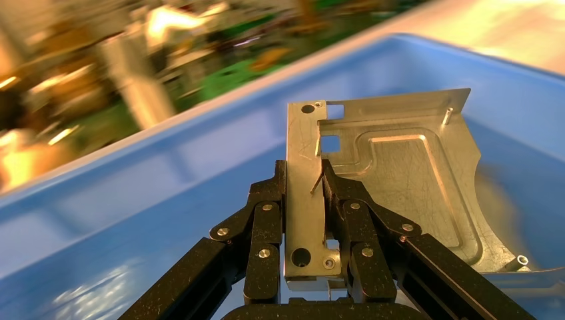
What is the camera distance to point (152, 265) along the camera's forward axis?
27.4cm

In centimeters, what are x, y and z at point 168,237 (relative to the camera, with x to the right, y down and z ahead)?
(-11.6, 7.5, 29.4)

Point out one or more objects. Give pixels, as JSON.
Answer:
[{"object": "blue bin", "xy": [133, 200]}]

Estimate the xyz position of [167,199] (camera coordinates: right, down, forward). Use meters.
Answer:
(-0.132, 0.041, 0.329)

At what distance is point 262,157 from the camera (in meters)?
0.349

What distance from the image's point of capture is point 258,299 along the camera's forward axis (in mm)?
81

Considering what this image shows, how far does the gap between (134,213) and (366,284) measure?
1.003 feet

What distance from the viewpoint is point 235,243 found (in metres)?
0.106

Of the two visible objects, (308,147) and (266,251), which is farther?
(308,147)

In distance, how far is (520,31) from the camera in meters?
0.511

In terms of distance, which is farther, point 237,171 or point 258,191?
point 237,171

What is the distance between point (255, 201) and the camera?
4.96 inches

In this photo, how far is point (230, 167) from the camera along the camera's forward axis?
0.346 metres

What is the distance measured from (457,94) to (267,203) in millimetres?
163

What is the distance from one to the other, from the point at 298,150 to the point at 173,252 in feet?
0.613

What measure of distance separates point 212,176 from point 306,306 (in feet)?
0.930

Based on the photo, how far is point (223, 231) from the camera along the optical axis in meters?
0.108

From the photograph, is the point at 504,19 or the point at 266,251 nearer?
the point at 266,251
